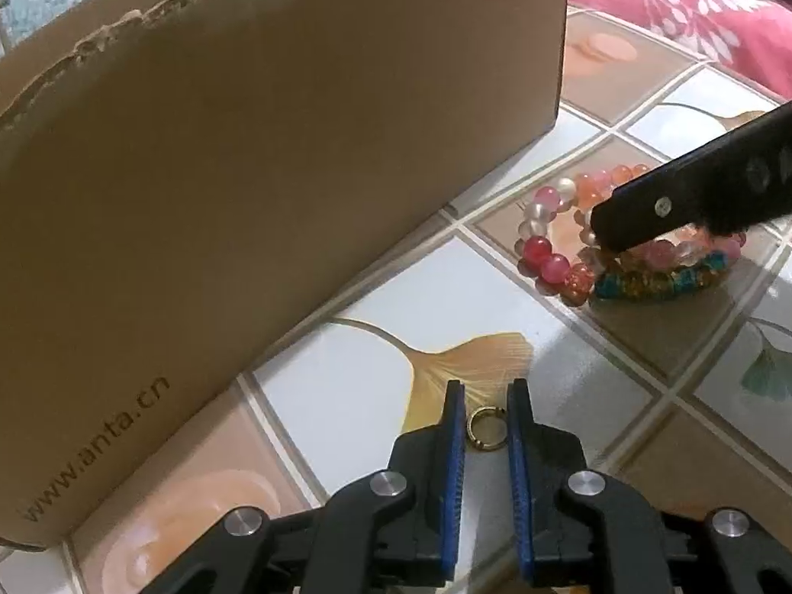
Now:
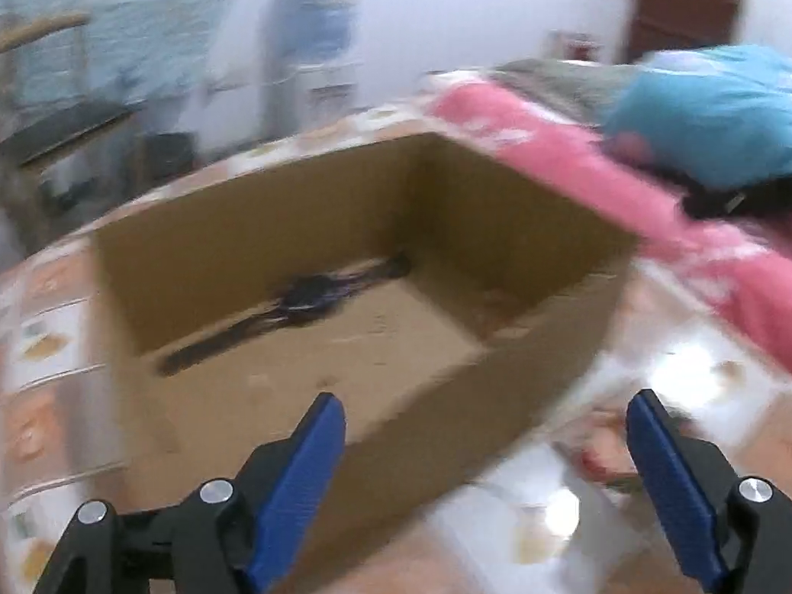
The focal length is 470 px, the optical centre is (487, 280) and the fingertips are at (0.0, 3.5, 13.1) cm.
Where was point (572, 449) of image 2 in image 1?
[503, 232]
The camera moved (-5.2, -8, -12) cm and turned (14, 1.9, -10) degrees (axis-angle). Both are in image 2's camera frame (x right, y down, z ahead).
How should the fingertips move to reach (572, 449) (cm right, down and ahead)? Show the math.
Same point in image 1: (503, 232)
Lens distortion: too large to triangulate
Depth: about 28.8 cm
Right of the camera: about 5.5 cm
Down from the camera: about 11.0 cm
Offset = (right, down, depth) - fingertips = (5.5, 11.0, 28.8) - (0.0, 3.5, 13.1) = (5.5, 7.5, 15.7) cm
Between the fingers? no
